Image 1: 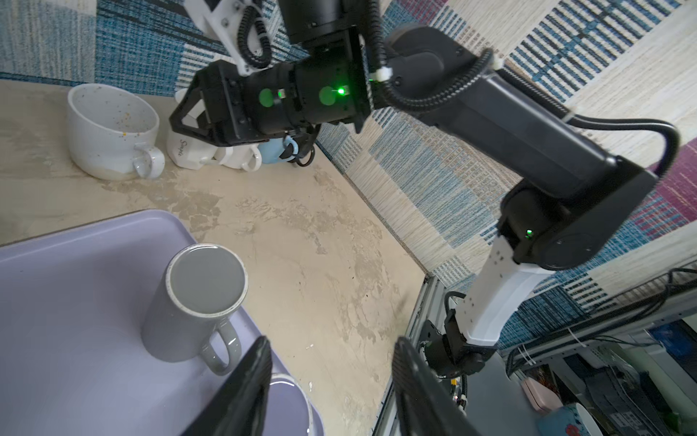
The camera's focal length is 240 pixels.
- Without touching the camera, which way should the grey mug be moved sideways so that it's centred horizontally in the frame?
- right
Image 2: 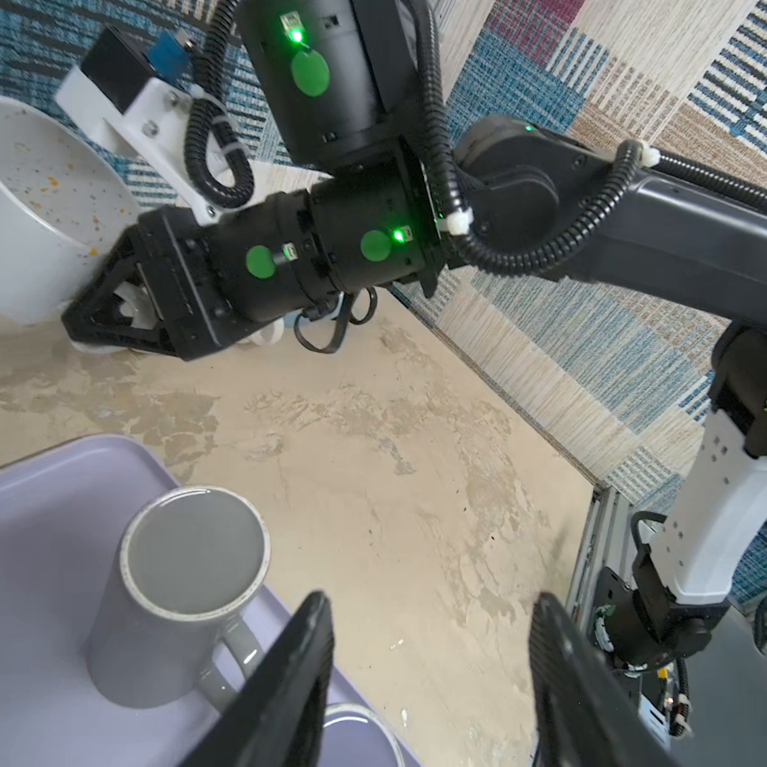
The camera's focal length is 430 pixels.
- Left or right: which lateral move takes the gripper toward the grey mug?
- left
